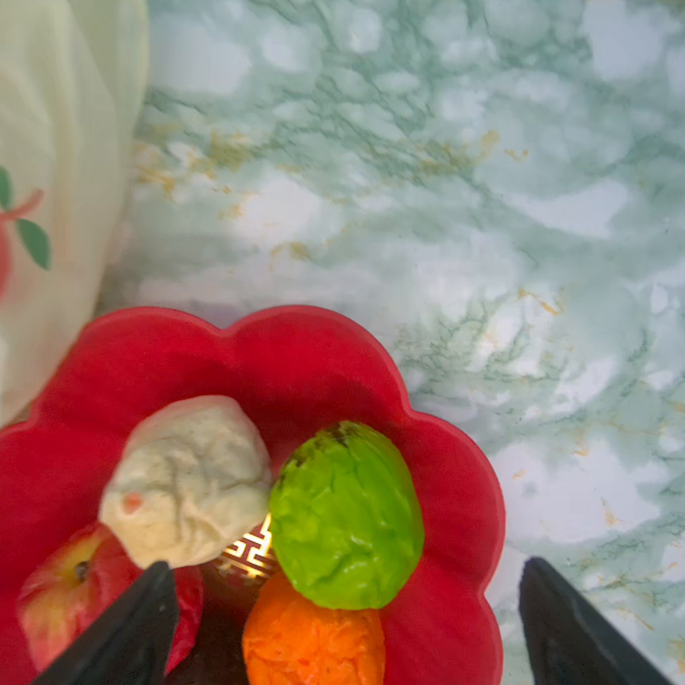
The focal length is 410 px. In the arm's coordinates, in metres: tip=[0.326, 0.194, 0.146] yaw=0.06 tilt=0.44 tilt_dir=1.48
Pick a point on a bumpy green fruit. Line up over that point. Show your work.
Bumpy green fruit: at (347, 519)
Where the gripper would land: (325, 484)
Offset right in the image ~ 0.007 m
Offset up in the image ~ -0.011 m
Image right, in the arm's axes = (cos(yaw), sin(yaw)) = (cos(0.06), sin(0.06)) = (0.998, 0.060)
Image up, in the arm's axes = (-sin(yaw), cos(yaw)) = (-0.060, 0.998)
Move = offset right * image right + offset up * image up = 0.007 * (0.998, 0.060) + (-0.011) * (-0.060, 0.998) = (0.008, -0.011) m
Target = tip + move = (0.326, 0.194) + (0.008, -0.011) = (0.334, 0.183) m
Distance to move = sqrt(0.008**2 + (-0.011)**2) = 0.014 m
Already lined up (within 0.02 m)? 0.014 < 0.02, so yes
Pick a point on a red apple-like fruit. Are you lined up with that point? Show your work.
Red apple-like fruit: at (87, 574)
Where the gripper would land: (325, 484)
Offset right in the image ~ -0.097 m
Offset up in the image ~ -0.038 m
Image right, in the arm's axes = (cos(yaw), sin(yaw)) = (cos(0.06), sin(0.06)) = (0.998, 0.060)
Image up, in the arm's axes = (-sin(yaw), cos(yaw)) = (-0.060, 0.998)
Move = offset right * image right + offset up * image up = -0.097 * (0.998, 0.060) + (-0.038) * (-0.060, 0.998) = (-0.095, -0.044) m
Target = tip + move = (0.326, 0.194) + (-0.095, -0.044) = (0.231, 0.150) m
Distance to move = sqrt((-0.095)**2 + (-0.044)**2) = 0.105 m
Lined up (within 0.02 m)? 0.105 >= 0.02, so no
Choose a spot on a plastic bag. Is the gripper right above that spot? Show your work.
Plastic bag: at (9, 182)
Where the gripper would land: (325, 484)
Offset right in the image ~ -0.104 m
Offset up in the image ~ 0.099 m
Image right, in the arm's axes = (cos(yaw), sin(yaw)) = (cos(0.06), sin(0.06)) = (0.998, 0.060)
Image up, in the arm's axes = (-sin(yaw), cos(yaw)) = (-0.060, 0.998)
Move = offset right * image right + offset up * image up = -0.104 * (0.998, 0.060) + 0.099 * (-0.060, 0.998) = (-0.110, 0.093) m
Target = tip + move = (0.326, 0.194) + (-0.110, 0.093) = (0.216, 0.287) m
Distance to move = sqrt((-0.110)**2 + 0.093**2) = 0.144 m
Lined up (within 0.02 m)? 0.144 >= 0.02, so no
